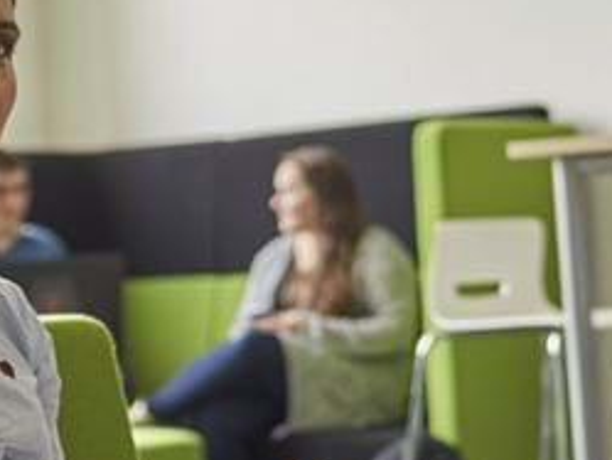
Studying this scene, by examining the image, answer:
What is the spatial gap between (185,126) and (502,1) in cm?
114

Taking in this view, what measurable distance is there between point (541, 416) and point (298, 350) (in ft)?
1.96

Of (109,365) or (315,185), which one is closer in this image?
(109,365)

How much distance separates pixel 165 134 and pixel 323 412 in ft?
4.66

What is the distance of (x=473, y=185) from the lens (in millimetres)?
4899

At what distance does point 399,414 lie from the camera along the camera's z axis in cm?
505

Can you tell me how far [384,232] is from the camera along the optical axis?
5.11 meters

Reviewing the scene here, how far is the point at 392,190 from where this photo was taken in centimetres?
531

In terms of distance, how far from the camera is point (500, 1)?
5406mm

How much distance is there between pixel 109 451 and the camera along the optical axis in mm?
2065

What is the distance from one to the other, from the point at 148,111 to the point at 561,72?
143 cm

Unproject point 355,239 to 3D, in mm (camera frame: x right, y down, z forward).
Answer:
(117, 23, 5058)

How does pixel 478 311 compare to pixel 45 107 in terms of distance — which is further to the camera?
pixel 45 107

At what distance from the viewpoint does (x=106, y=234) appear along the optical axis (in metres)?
6.13

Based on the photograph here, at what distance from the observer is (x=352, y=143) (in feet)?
17.7

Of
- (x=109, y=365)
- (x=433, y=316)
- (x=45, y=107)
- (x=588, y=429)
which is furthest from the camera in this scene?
(x=45, y=107)

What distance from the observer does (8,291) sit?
1.87 metres

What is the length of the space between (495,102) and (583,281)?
6.52 ft

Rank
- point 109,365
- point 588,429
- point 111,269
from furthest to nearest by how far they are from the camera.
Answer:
point 111,269
point 588,429
point 109,365

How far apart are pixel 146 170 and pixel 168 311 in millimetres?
415

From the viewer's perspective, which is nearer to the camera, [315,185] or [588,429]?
[588,429]

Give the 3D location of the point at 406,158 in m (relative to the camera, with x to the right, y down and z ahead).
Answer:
(0.25, -0.18, 5.29)

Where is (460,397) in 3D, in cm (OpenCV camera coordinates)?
(36, 38, 488)
